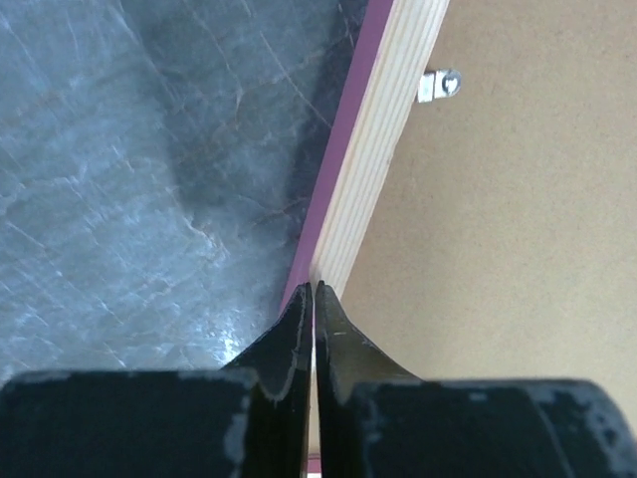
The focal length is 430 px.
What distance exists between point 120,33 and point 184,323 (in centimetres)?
10.7

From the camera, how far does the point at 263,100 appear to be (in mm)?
136

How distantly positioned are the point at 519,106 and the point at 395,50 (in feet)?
0.17

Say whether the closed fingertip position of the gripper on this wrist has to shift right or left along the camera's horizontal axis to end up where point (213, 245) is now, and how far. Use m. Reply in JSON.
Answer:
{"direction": "left", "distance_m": 0.037}

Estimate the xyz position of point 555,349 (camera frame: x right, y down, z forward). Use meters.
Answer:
(0.123, 0.057, 0.221)

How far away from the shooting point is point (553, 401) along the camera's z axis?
0.03 meters

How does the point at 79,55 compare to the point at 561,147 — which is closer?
the point at 79,55

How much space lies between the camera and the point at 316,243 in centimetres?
14.7

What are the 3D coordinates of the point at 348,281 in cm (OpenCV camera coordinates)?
(1.2, 1.7, 17.5)

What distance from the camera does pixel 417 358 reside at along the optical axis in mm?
206

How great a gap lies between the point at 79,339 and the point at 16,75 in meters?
0.10

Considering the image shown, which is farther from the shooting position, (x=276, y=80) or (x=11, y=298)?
(x=11, y=298)

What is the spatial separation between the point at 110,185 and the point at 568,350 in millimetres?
228

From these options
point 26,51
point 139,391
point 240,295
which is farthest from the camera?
point 240,295

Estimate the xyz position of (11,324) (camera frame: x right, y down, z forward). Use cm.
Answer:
(-11.4, 3.2, 15.9)

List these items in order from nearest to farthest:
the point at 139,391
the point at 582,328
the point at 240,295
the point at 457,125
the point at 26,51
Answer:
the point at 139,391 < the point at 26,51 < the point at 457,125 < the point at 240,295 < the point at 582,328

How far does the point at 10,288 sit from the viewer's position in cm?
15.1

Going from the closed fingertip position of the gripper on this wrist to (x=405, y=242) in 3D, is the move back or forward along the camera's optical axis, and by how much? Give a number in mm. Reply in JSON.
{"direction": "forward", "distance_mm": 19}

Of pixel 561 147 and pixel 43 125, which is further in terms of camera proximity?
pixel 561 147

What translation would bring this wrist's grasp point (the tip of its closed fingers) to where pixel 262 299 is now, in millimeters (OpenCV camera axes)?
(-22, 6, 28)

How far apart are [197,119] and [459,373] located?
173 millimetres

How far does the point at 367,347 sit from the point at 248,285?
8.9 centimetres

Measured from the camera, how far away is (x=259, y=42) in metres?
0.13

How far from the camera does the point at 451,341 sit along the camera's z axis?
203 mm

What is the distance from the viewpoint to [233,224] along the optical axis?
157 mm

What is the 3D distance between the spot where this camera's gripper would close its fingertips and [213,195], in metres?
0.05

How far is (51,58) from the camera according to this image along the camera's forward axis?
11.8cm
